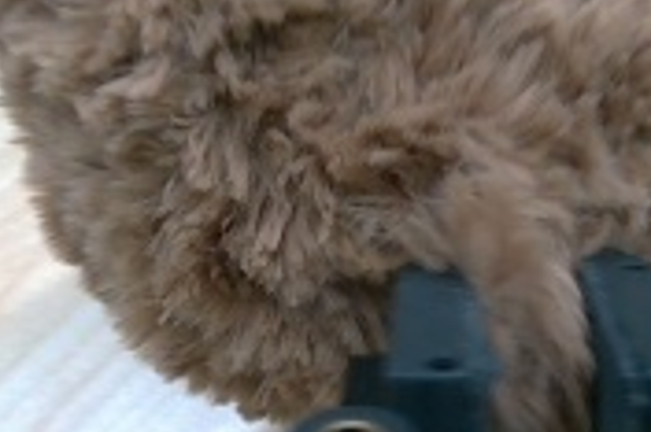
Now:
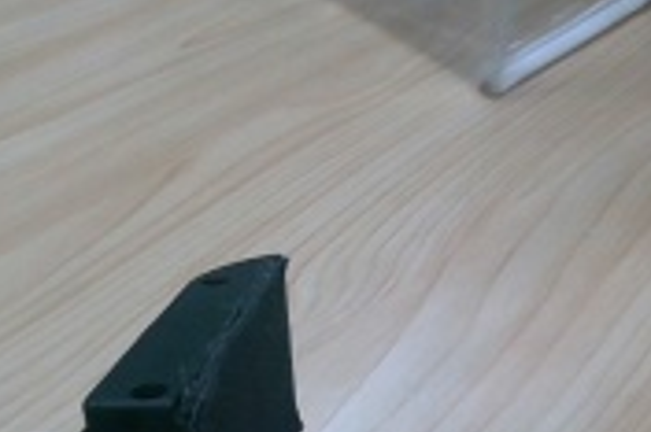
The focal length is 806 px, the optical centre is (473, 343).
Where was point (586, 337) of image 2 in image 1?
hidden
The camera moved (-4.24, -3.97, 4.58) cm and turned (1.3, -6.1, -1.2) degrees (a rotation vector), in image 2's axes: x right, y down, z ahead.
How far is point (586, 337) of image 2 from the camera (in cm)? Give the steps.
Same point in image 1: hidden, so can't triangulate
Depth ~ 22.9 cm
